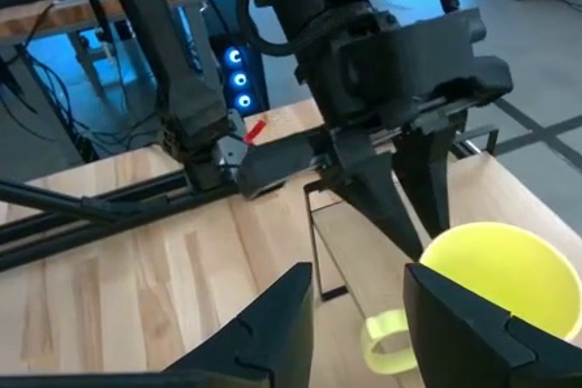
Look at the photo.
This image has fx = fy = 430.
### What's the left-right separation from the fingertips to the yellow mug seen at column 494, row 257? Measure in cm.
Laterally, the yellow mug seen at column 494, row 257 lies away from the gripper tips by 8.8 cm to the right.

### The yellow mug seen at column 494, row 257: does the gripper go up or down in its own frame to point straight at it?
To aim directly at the yellow mug seen at column 494, row 257, the end effector must shift, in its own frame, down.

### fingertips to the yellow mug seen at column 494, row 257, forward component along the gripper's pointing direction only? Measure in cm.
Measured along the approach axis, the fingertips are short of the yellow mug seen at column 494, row 257 by 13.1 cm.

